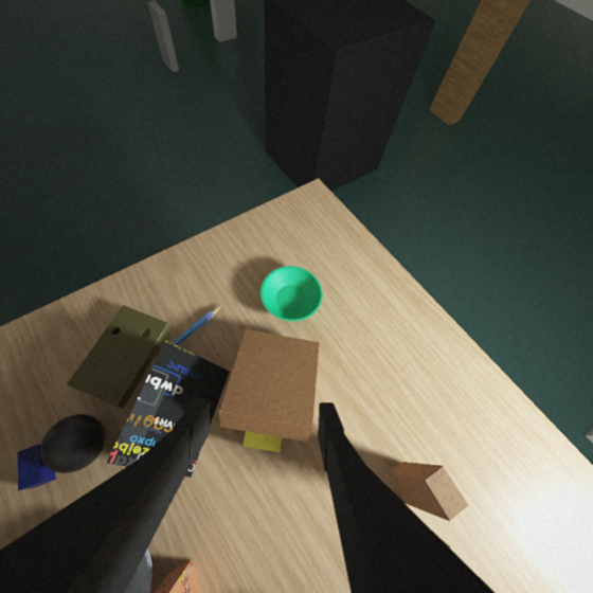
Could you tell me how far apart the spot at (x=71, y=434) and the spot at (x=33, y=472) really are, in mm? About 73 mm
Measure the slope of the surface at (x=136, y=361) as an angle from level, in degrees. About 1 deg
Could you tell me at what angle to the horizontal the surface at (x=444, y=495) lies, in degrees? About 0 deg
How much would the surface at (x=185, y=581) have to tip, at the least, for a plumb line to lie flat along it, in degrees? About 0 deg
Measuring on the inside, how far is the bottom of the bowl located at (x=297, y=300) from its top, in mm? About 22 mm
